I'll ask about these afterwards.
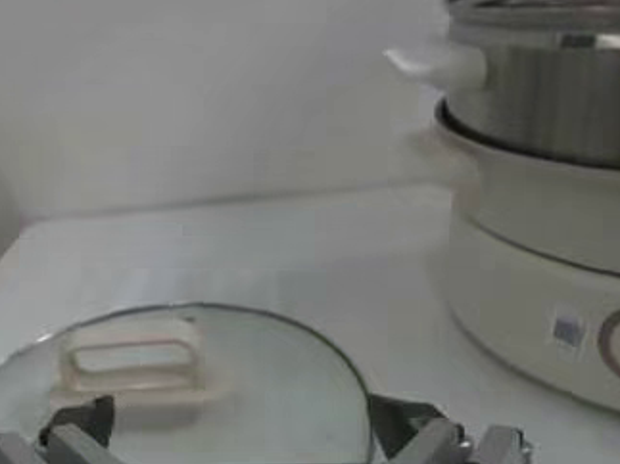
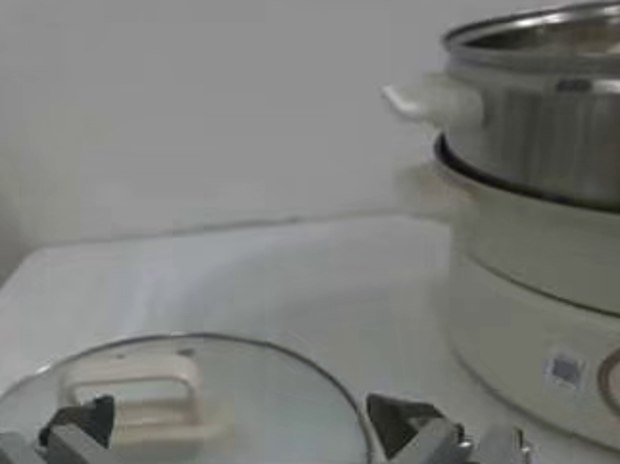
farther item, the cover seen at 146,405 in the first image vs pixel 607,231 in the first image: The cover seen at 146,405 in the first image
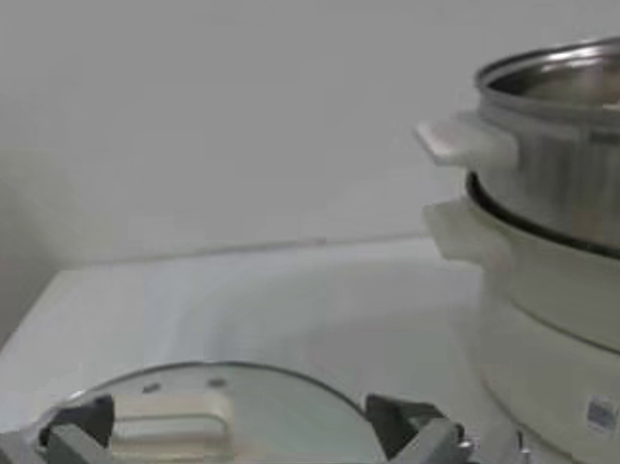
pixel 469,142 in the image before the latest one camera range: 39cm
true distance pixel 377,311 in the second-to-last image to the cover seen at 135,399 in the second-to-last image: 24cm
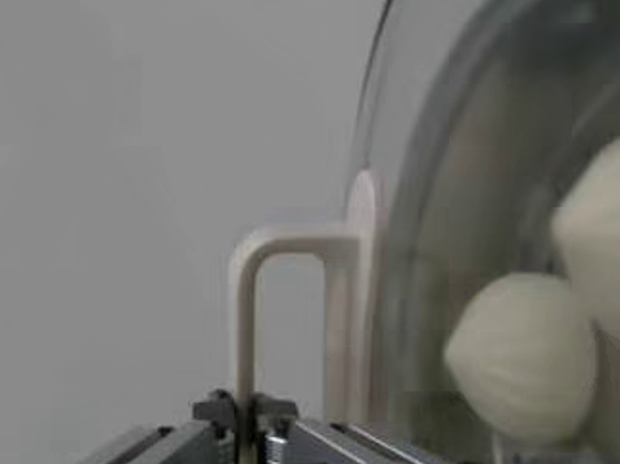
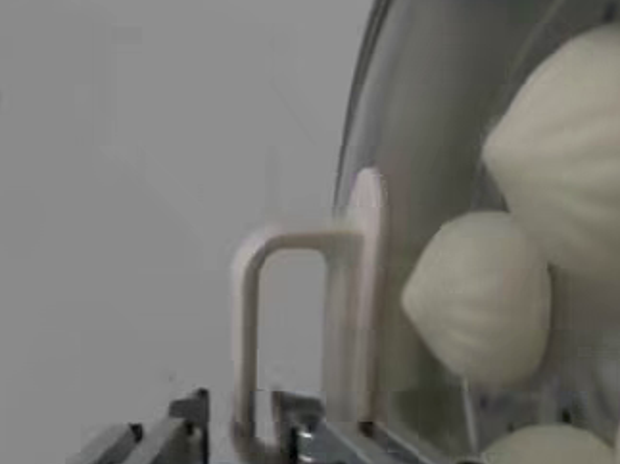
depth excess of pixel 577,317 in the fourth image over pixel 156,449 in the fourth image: 11cm
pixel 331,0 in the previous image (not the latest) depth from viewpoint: 53cm
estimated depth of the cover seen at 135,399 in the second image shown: 37cm
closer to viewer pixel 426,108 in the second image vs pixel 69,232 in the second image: Pixel 426,108 in the second image
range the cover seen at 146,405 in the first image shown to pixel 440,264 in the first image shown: 29cm
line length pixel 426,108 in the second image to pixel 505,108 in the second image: 4cm
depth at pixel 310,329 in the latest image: 52cm
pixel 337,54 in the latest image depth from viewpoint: 51cm
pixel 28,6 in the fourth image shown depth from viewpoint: 49cm
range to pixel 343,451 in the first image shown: 36cm
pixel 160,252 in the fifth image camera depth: 50cm
